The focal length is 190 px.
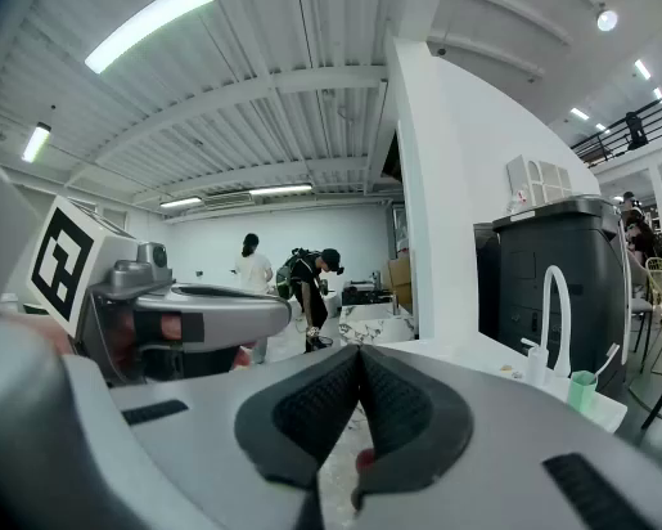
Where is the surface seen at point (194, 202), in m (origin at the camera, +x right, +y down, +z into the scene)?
(-3.090, -1.319, 3.859)

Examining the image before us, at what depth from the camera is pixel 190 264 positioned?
442.0 centimetres

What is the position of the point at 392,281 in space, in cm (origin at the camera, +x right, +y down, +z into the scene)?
(60.9, 16.7, 185.9)

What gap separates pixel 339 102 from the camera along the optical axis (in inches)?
67.56

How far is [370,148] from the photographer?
2351 mm

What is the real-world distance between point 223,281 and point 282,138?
343.8 centimetres

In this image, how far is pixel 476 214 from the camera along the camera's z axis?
162.2 cm

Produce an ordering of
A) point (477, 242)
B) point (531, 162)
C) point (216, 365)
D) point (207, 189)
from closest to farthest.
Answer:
point (216, 365) < point (477, 242) < point (531, 162) < point (207, 189)

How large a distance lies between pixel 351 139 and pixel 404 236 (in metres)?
1.58

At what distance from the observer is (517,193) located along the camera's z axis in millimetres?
612

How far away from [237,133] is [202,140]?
1.817 ft

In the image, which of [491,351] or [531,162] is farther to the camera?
[531,162]

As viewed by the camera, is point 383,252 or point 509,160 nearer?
point 509,160

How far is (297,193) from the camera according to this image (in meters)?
3.95

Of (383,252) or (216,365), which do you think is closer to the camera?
(216,365)

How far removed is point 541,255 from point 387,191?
362.6 centimetres

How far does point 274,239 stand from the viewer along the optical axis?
4206 mm

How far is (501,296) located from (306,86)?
2.14 meters

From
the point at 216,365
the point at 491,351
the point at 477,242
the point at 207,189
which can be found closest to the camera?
the point at 216,365

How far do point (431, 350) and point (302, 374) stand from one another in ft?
2.74

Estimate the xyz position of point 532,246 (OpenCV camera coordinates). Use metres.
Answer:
(0.826, -0.060, 0.545)

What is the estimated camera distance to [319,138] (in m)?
2.39

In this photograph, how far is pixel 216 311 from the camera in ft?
0.37
